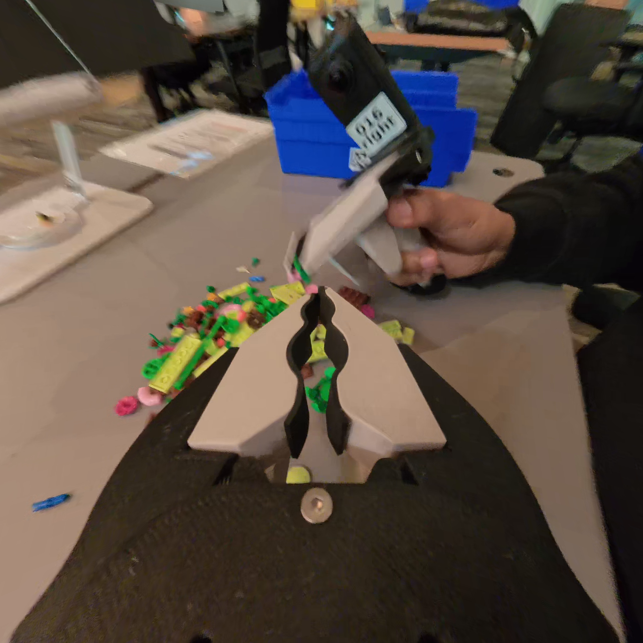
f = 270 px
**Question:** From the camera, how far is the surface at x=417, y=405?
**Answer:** 74 millimeters

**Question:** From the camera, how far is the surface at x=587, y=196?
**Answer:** 257 millimeters

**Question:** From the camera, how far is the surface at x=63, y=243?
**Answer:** 325 millimeters

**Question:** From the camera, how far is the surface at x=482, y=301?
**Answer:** 278 millimeters

